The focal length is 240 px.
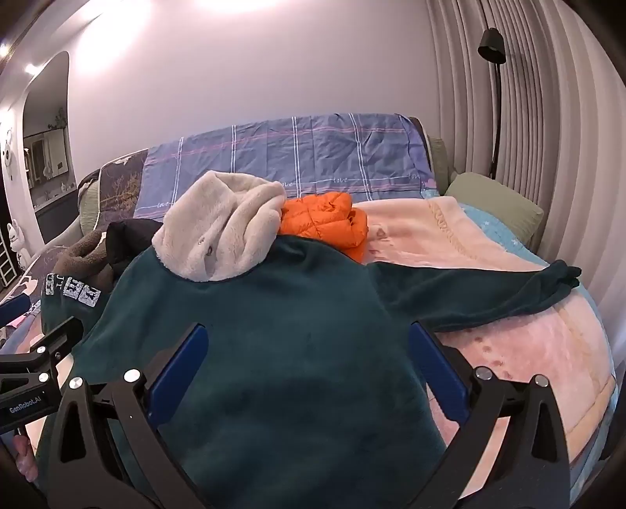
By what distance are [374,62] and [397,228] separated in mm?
1161

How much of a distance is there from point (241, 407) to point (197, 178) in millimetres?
1138

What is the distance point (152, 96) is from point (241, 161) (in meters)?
0.860

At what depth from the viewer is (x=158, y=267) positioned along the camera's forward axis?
1.118ft

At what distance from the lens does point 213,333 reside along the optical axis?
27.2 cm

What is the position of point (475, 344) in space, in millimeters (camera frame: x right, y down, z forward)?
(209, 112, 233)

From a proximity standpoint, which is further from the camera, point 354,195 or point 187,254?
point 354,195

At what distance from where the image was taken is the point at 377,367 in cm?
20.4

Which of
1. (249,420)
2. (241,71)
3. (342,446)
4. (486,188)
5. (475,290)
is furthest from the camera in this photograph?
(241,71)

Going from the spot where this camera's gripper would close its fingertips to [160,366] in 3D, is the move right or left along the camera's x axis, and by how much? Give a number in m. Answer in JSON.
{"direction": "left", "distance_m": 0.057}

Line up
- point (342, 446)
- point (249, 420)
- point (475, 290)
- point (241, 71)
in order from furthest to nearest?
point (241, 71)
point (475, 290)
point (249, 420)
point (342, 446)

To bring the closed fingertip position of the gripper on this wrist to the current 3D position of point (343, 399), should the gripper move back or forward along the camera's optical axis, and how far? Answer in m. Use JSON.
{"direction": "forward", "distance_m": 0.054}

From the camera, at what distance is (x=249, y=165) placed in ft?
3.506

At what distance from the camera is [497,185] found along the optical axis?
0.766 metres

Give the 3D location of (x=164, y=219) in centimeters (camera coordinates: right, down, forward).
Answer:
(-26.7, -6.7, 37.4)

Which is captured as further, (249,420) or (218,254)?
(218,254)

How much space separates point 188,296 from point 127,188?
125.9cm

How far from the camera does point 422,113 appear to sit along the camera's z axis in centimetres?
122.7

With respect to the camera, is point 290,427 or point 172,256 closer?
point 290,427

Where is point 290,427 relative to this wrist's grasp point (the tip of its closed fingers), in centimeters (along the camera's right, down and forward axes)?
(-1.8, 11.3, 3.9)

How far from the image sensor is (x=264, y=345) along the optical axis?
24.9 cm

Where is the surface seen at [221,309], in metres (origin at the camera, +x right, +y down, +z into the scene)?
(-0.120, 0.073, 0.300)

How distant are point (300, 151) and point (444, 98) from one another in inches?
41.90

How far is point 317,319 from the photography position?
268 millimetres

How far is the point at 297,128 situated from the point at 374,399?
46.86 inches

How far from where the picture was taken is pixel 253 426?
0.171 metres

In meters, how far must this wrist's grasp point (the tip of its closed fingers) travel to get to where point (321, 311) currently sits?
0.152
